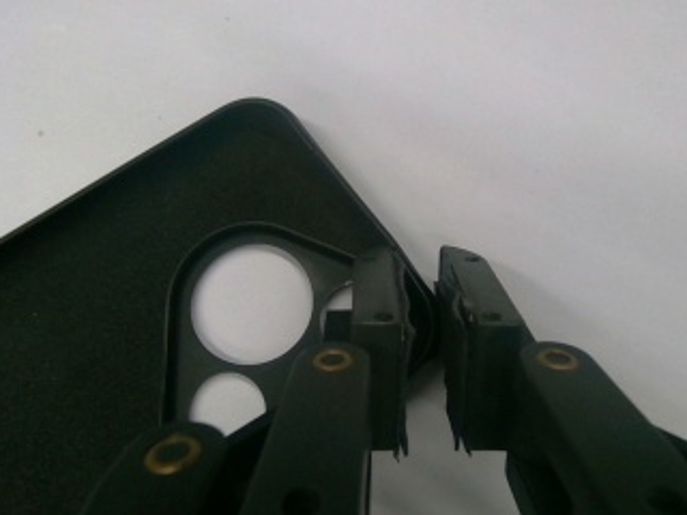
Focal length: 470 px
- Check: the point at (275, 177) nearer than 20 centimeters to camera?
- yes
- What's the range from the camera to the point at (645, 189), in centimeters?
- About 11.9 centimeters.
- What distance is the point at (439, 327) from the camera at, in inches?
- About 3.6 inches from the camera.
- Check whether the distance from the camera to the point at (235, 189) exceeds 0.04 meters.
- yes
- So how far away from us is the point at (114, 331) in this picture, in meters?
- I'd say 0.095 meters.
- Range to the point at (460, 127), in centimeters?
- Roughly 12.7 centimeters from the viewpoint.
